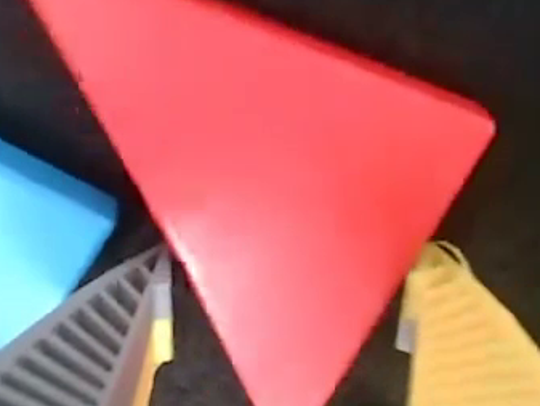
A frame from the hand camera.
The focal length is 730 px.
From the point at [340, 101], how far is the point at [157, 8] (cm)? -> 2.7
camera to the point at [438, 73] distance pls
Give it in cm. -> 10.5
How far away from the viewer does the point at [362, 222] sit (cm)? -> 10.7
Checking: how far is the point at [419, 294] from my camera right now (cm)? -> 11.0
Determine the distance from the point at [419, 294] to the point at [396, 103]. Give it in cm. -> 3.0
